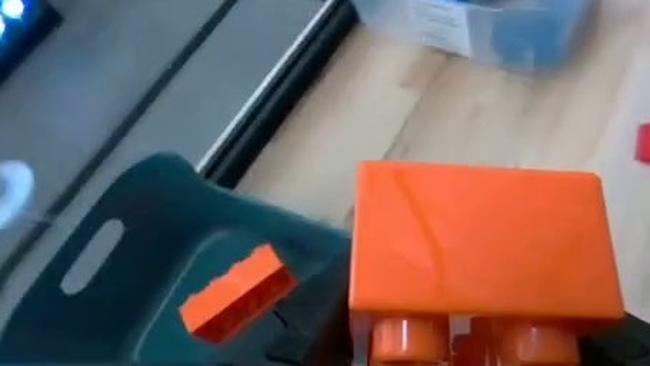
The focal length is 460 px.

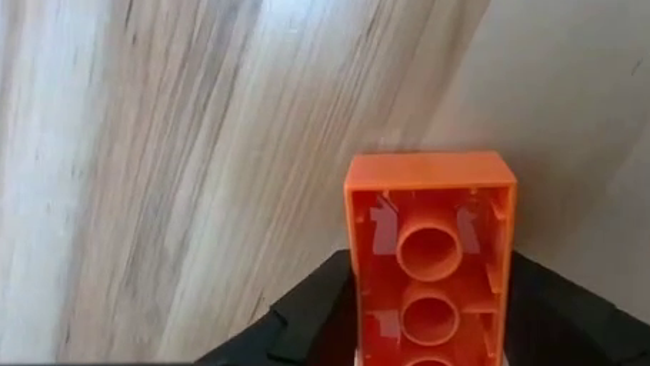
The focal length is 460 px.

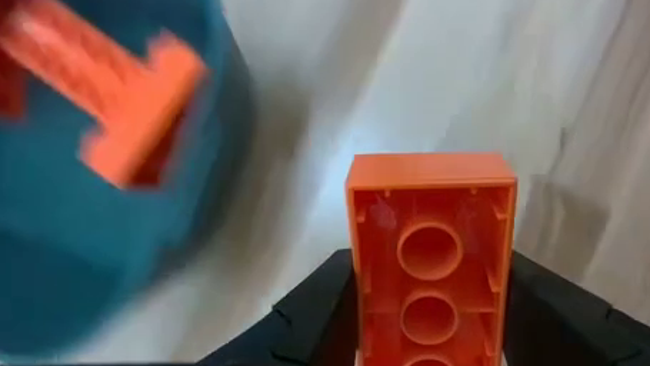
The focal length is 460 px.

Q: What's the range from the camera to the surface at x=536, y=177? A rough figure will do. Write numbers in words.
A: Twenty-one centimetres.
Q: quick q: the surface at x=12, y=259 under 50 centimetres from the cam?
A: Yes.
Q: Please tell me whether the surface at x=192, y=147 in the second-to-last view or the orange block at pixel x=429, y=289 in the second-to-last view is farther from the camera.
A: The surface at x=192, y=147 in the second-to-last view.
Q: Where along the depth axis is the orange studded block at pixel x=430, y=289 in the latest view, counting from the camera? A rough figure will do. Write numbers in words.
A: Nine centimetres.
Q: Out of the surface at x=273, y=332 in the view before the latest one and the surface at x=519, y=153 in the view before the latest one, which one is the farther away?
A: The surface at x=519, y=153 in the view before the latest one.
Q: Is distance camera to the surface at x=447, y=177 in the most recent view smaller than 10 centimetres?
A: Yes.
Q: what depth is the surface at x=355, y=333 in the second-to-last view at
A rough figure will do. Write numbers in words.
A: Nine centimetres.
